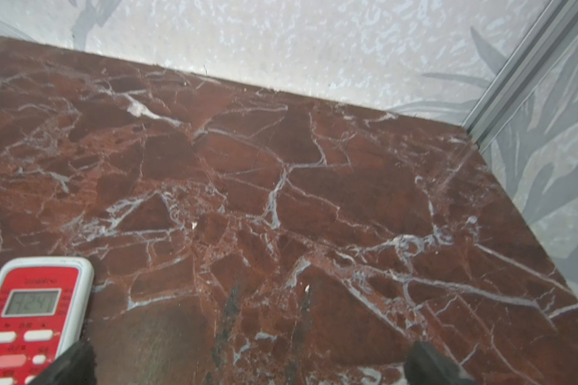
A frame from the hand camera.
What is the separation between the fingertips and the red remote at (16, 348) in centimetres? Answer in JSON.
Answer: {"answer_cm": 14.9}
